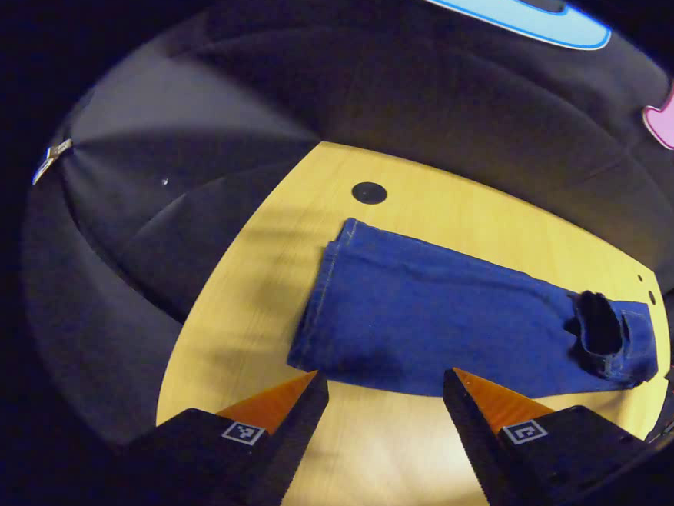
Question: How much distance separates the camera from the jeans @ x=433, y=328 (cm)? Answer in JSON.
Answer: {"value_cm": 23.4}

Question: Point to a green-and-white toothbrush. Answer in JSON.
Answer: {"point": null}

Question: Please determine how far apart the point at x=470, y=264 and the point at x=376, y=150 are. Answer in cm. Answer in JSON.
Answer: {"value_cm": 28.0}

